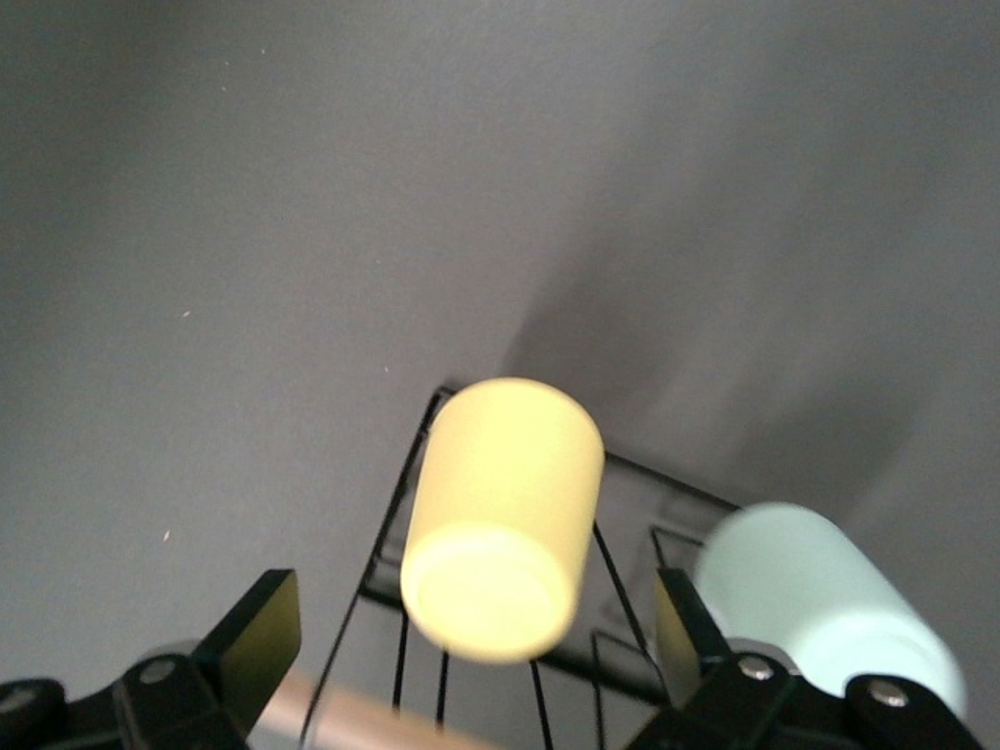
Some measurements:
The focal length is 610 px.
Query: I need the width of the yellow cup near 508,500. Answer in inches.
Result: ~2.4 inches.
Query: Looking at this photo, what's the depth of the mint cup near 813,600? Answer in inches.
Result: ~8.2 inches.
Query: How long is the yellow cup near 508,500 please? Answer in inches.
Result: ~4.0 inches.
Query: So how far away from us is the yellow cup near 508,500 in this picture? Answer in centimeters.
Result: ~19.4 centimeters.
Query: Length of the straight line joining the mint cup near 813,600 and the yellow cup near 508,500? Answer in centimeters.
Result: ~11.4 centimeters.
